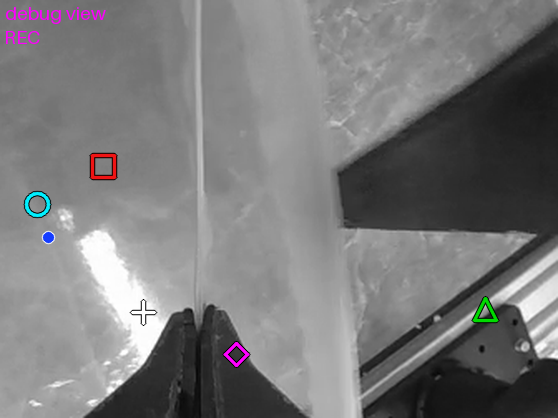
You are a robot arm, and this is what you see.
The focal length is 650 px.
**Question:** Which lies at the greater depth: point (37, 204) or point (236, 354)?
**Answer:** point (37, 204)

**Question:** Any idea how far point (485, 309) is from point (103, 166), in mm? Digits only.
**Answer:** 329

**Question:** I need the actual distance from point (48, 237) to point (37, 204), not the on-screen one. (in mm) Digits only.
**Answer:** 22

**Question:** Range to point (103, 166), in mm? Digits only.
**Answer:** 407

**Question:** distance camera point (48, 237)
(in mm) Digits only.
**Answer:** 389

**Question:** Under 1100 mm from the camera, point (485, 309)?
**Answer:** Yes.

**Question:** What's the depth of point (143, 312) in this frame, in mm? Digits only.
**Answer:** 410

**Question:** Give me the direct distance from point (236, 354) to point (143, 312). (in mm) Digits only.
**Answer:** 306

